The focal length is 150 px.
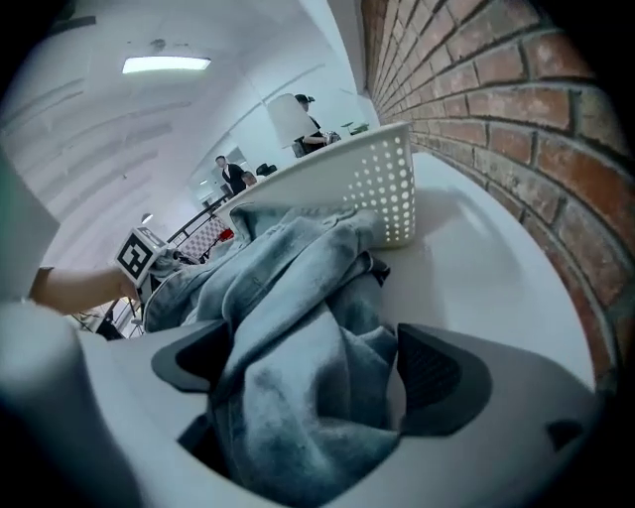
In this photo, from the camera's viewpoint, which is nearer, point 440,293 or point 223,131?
point 440,293

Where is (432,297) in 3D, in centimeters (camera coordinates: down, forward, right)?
(4.2, 11.8, 11.7)

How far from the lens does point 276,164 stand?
2.659 metres

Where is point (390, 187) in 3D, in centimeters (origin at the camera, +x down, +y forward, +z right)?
(-6.6, 13.2, 7.9)

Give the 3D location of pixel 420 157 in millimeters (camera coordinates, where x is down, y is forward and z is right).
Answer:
(-347, 417, 396)

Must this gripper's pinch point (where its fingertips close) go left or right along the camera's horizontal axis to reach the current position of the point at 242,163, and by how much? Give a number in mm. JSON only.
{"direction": "left", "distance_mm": 1478}

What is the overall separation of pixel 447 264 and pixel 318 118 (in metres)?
2.823

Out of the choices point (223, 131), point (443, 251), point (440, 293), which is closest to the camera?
point (440, 293)

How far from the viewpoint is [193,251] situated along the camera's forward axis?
2.259 metres

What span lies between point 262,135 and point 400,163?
320.4cm

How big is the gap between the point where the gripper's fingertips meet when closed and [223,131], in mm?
3882

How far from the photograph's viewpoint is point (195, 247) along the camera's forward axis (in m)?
2.298

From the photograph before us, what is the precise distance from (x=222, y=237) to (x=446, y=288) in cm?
354.9

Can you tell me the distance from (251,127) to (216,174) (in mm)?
1610

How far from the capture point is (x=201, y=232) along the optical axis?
2437 millimetres

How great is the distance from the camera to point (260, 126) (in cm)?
218.7

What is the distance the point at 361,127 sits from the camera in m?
1.510

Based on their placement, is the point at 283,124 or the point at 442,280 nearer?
the point at 442,280

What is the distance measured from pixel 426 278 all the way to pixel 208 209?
14.001ft

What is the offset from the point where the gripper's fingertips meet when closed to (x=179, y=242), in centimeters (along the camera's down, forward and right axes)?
(-27.6, 247.7, -278.7)

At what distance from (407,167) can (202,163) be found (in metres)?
4.646

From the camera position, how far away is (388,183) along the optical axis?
13.0cm

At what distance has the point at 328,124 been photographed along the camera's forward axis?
6.447ft

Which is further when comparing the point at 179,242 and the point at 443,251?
the point at 179,242

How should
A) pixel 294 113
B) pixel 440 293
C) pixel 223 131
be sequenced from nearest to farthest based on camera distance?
pixel 440 293 < pixel 294 113 < pixel 223 131

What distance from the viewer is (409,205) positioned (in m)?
0.141
